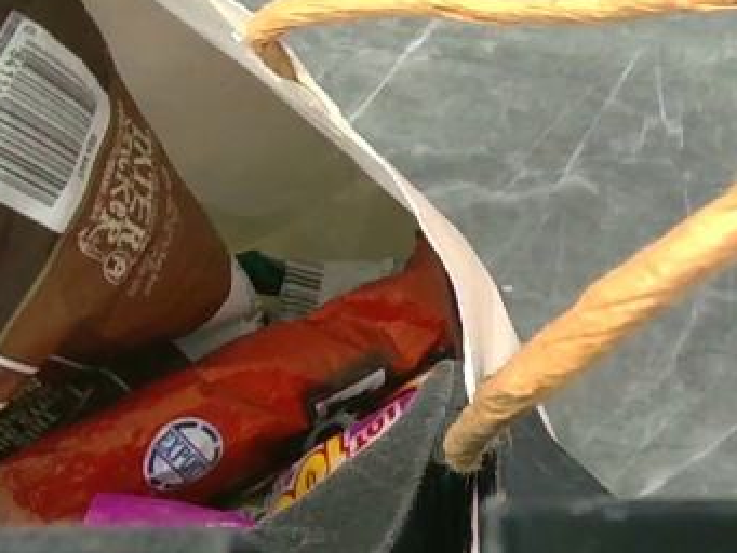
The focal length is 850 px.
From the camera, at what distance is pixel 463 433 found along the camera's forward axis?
10.6 cm

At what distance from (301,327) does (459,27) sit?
269 millimetres

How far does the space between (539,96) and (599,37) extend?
5.6cm

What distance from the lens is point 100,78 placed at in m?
0.247

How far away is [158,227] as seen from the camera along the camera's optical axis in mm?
279

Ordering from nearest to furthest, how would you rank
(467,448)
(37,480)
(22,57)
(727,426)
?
(467,448)
(22,57)
(37,480)
(727,426)

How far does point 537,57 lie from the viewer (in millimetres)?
500

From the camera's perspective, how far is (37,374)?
26.1cm

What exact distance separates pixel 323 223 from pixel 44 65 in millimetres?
148

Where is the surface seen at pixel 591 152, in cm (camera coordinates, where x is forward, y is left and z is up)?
(48.1, -12.9, 7.2)

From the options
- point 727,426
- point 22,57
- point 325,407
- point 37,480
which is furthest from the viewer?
point 727,426

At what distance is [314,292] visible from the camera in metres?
0.365

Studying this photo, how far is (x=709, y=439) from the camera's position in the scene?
432 mm

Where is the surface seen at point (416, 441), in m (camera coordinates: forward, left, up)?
(0.104, -0.006, -0.020)

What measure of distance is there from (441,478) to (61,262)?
18.1 cm

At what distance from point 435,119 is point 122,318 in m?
0.264

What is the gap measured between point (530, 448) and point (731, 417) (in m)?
0.383

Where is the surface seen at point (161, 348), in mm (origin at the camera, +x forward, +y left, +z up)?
(303, 69, -25)

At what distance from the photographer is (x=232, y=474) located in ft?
0.934

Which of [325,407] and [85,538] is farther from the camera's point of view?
[325,407]

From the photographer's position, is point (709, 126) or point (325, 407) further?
point (709, 126)

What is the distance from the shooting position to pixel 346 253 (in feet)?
1.206

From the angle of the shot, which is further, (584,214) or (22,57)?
(584,214)
